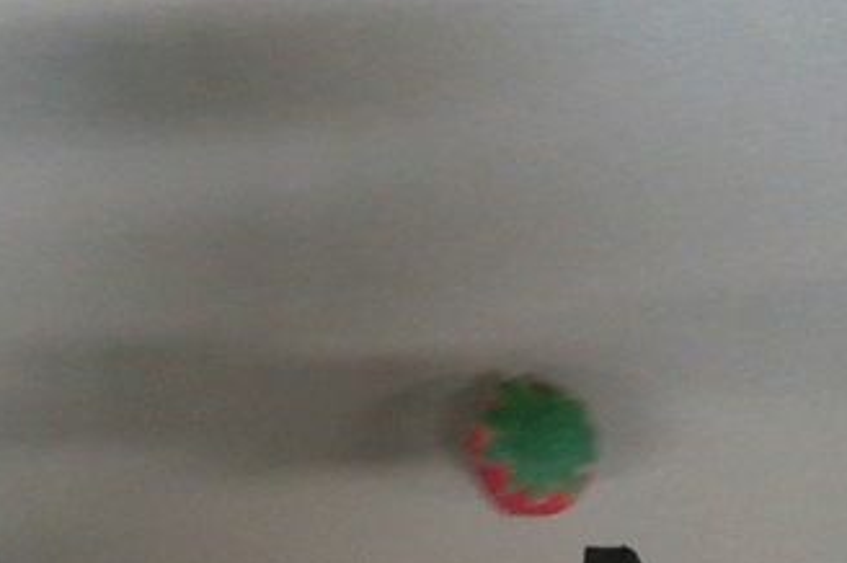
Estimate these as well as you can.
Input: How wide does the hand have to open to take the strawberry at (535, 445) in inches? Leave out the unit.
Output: 1.3
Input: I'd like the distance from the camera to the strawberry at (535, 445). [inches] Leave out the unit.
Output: 10.0
